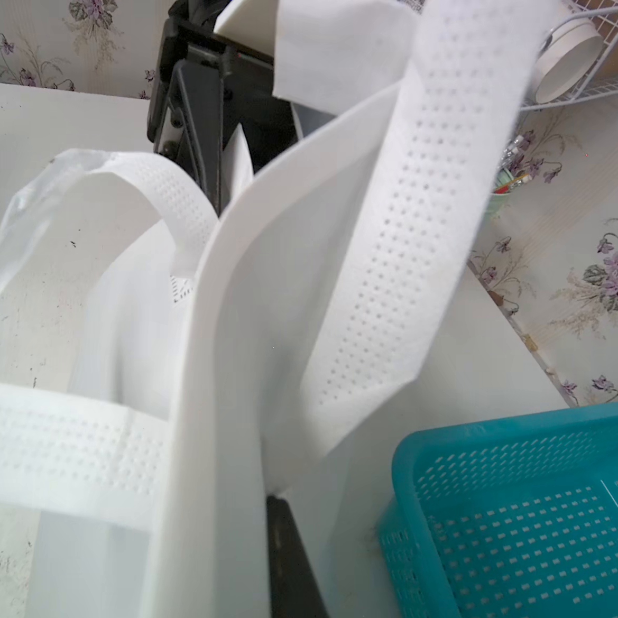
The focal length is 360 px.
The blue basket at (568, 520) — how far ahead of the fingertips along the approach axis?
6.6in.
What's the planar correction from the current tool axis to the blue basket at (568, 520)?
Right: 11.9in, down: 9.3in.
